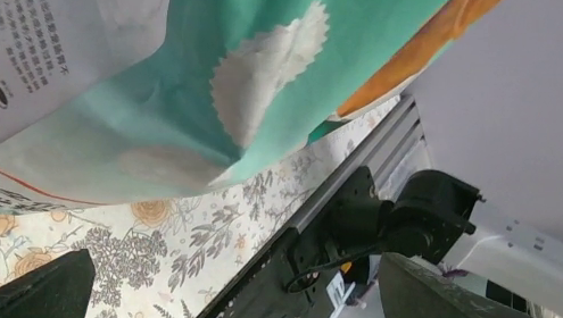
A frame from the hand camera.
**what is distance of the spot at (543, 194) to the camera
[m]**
0.790

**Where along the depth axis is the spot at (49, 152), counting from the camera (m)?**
0.157

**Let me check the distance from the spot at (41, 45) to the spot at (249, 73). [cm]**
6.6

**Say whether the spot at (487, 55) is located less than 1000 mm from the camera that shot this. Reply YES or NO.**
YES

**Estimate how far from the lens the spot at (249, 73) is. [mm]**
115

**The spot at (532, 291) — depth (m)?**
0.468

